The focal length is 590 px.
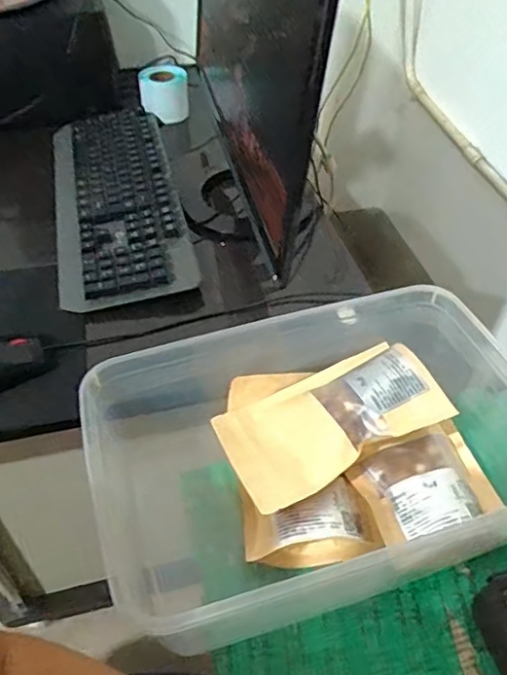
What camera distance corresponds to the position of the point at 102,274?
68.9 cm

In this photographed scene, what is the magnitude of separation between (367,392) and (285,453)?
0.307 ft

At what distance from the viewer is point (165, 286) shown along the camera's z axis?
0.67m

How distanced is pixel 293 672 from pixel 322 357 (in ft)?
0.94

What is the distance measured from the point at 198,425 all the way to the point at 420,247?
0.81m

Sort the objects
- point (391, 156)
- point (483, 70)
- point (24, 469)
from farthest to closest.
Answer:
point (391, 156)
point (483, 70)
point (24, 469)

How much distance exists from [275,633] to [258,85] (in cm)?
69.0

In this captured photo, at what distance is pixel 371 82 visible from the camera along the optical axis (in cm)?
130.6

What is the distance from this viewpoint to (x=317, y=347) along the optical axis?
23.37 inches

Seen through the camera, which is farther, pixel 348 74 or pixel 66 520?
pixel 348 74

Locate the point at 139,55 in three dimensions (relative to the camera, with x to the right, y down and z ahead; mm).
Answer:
(-224, -555, 1167)

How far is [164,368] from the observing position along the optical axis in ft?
1.79

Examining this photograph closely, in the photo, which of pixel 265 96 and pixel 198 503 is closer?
pixel 198 503

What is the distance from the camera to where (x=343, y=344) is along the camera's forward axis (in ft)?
1.98

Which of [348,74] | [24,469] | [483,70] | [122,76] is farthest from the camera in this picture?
[483,70]

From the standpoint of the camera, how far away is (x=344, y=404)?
539 mm

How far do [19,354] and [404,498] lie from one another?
0.40 metres

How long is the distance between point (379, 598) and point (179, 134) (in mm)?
848

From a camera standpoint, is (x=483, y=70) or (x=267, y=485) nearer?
(x=267, y=485)

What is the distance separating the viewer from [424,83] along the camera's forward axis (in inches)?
49.14

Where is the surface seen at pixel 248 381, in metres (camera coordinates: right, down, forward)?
(-0.005, 0.045, 0.593)

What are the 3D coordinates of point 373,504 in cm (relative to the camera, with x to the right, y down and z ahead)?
(10.6, 14.8, 51.6)

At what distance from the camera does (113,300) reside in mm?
666
